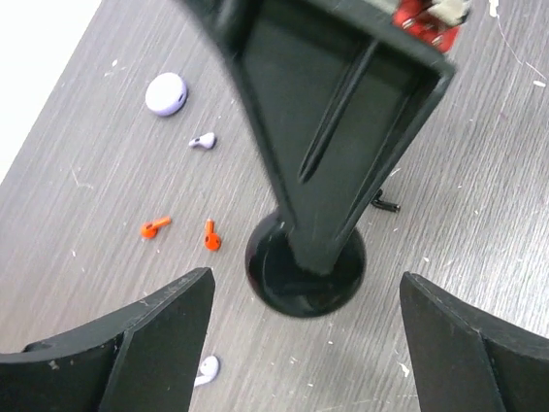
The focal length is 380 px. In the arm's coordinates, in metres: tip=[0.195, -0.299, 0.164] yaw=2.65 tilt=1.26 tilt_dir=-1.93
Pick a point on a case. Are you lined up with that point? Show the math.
Case: at (291, 296)
Where the gripper would land, going straight down: (304, 278)
Offset right in the image ~ -0.006 m
Offset up in the image ~ -0.006 m
Image right, in the arm's axes = (cos(yaw), sin(yaw)) = (cos(2.65), sin(2.65)) = (-0.882, 0.472)
Image up, in the arm's axes = (-sin(yaw), cos(yaw)) = (-0.472, -0.882)
Move = offset right * image right + offset up * image up = -0.006 * (-0.882, 0.472) + (-0.006) * (-0.472, -0.882) = (0.008, 0.002) m
Goal = tip + move = (0.195, -0.299) + (0.008, 0.002) = (0.203, -0.297) m
Distance to move = sqrt(0.008**2 + 0.002**2) = 0.008 m
Lined up (within 0.02 m)? 0.008 < 0.02, so yes
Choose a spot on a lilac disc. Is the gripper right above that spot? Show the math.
Lilac disc: at (165, 95)
Where the gripper would land, going straight down: (304, 278)
Offset right in the image ~ -0.217 m
Offset up in the image ~ 0.249 m
Image right, in the arm's axes = (cos(yaw), sin(yaw)) = (cos(2.65), sin(2.65)) = (-0.882, 0.472)
Image up, in the arm's axes = (-sin(yaw), cos(yaw)) = (-0.472, -0.882)
Move = offset right * image right + offset up * image up = -0.217 * (-0.882, 0.472) + 0.249 * (-0.472, -0.882) = (0.074, -0.322) m
Goal = tip + move = (0.195, -0.299) + (0.074, -0.322) = (0.269, -0.621) m
Distance to move = sqrt(0.074**2 + (-0.322)**2) = 0.330 m
Lined up (within 0.02 m)? 0.330 >= 0.02, so no
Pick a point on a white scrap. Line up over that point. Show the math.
White scrap: at (203, 141)
Where the gripper would land, going straight down: (304, 278)
Offset right in the image ~ -0.167 m
Offset up in the image ~ 0.184 m
Image right, in the arm's axes = (cos(yaw), sin(yaw)) = (cos(2.65), sin(2.65)) = (-0.882, 0.472)
Image up, in the arm's axes = (-sin(yaw), cos(yaw)) = (-0.472, -0.882)
Move = offset right * image right + offset up * image up = -0.167 * (-0.882, 0.472) + 0.184 * (-0.472, -0.882) = (0.060, -0.241) m
Goal = tip + move = (0.195, -0.299) + (0.060, -0.241) = (0.255, -0.540) m
Distance to move = sqrt(0.060**2 + (-0.241)**2) = 0.248 m
Lined up to begin with (within 0.02 m)? 0.248 >= 0.02, so no
